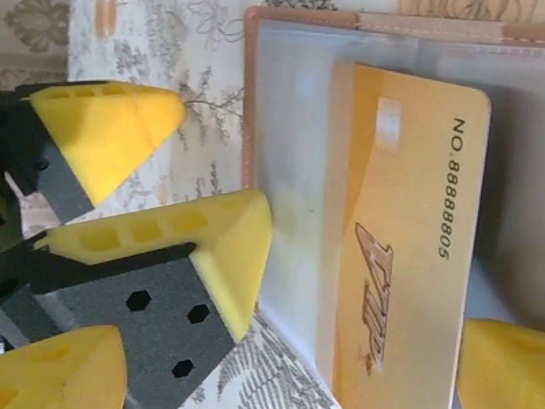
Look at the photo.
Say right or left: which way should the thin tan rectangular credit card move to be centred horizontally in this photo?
Left.
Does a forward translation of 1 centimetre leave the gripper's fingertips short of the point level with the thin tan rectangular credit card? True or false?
True.
